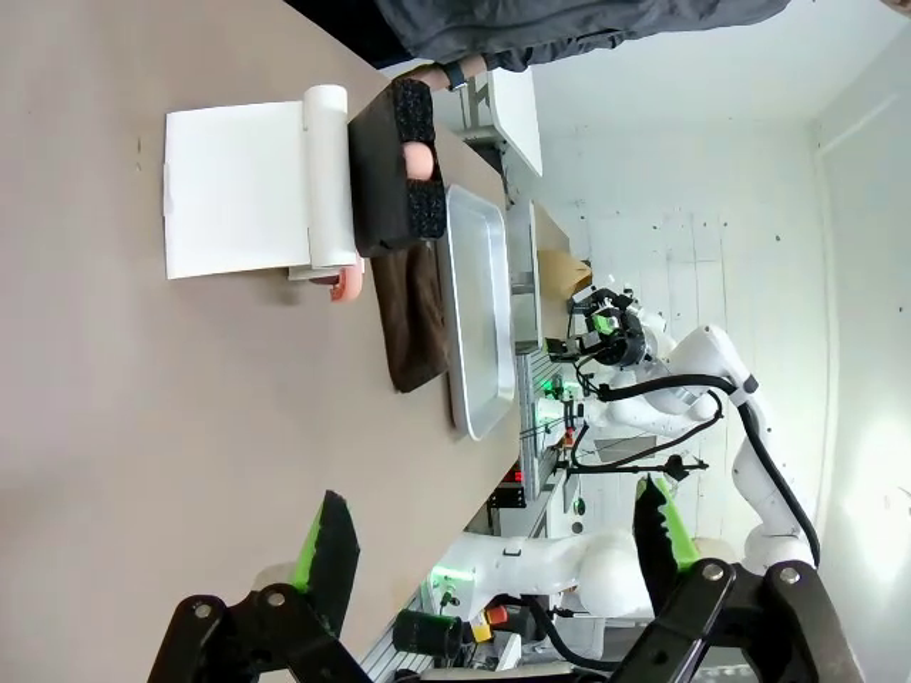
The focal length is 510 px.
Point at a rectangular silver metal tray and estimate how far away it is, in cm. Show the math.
Pixel: (473, 248)
Endpoints: (467, 191), (488, 432)
Apparent size = sqrt((488 - 467)^2 + (432 - 191)^2) = 242 px
True size: about 37.2 cm
Distance = focal length * true size / apparent size = 510 * 37.2 / 242 = 78.4 cm
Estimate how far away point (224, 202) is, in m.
0.27
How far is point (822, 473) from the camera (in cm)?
345.1
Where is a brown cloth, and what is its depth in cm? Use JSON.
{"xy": [406, 278], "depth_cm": 55.6}
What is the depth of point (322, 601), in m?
0.11
